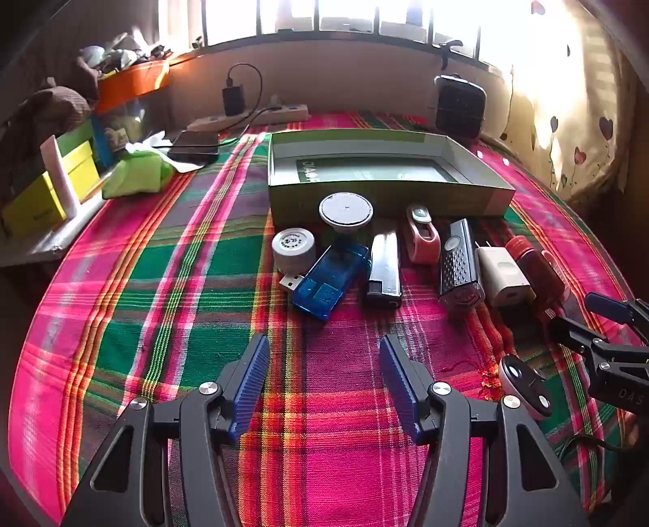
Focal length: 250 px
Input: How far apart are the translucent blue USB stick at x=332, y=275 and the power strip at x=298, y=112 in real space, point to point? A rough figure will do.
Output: 43cm or so.
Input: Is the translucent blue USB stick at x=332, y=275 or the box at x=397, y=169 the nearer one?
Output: The translucent blue USB stick is nearer.
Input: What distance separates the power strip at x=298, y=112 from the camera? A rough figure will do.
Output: 42cm from the camera.
